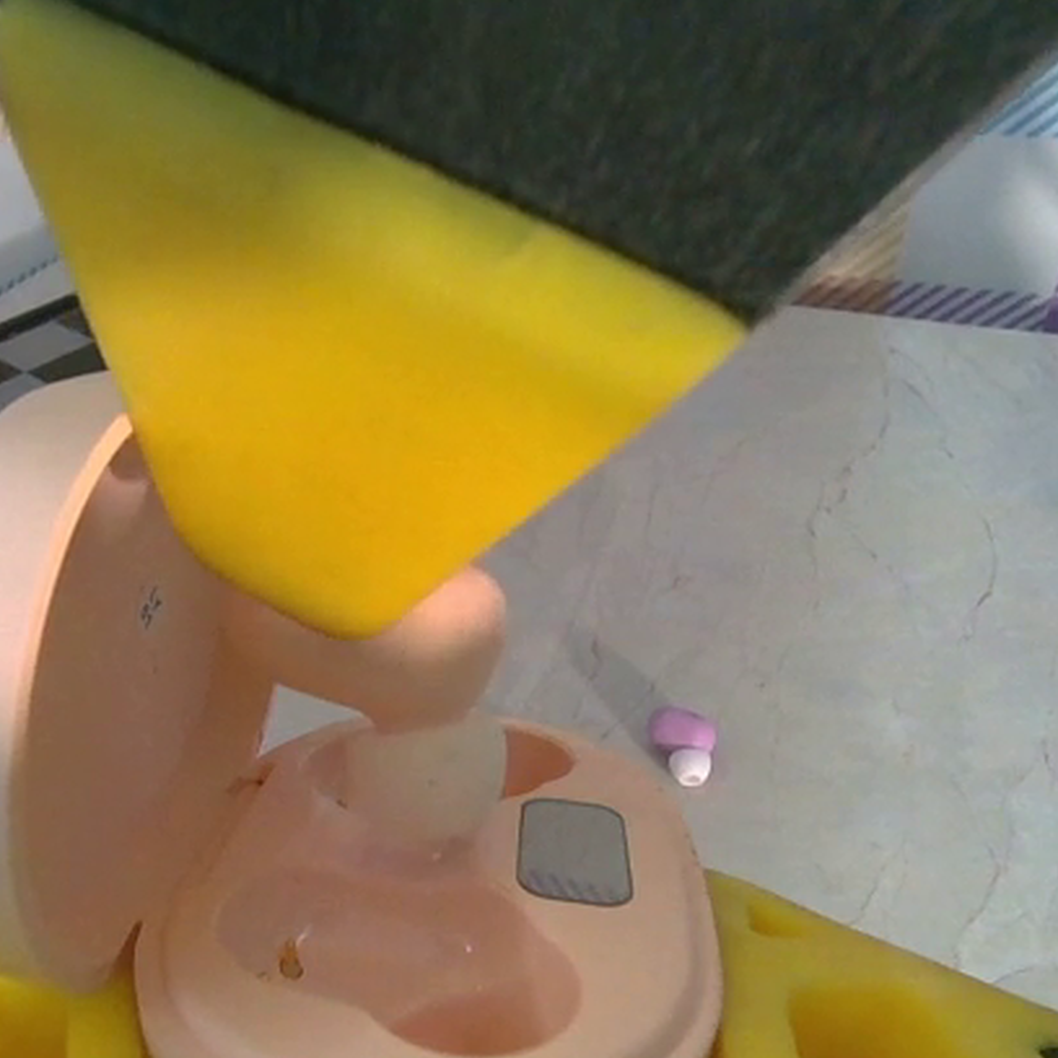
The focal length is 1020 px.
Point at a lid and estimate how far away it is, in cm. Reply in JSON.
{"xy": [47, 685], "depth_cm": 5.1}
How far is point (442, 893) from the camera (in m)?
0.071
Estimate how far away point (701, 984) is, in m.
0.064
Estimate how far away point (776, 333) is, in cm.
55.2
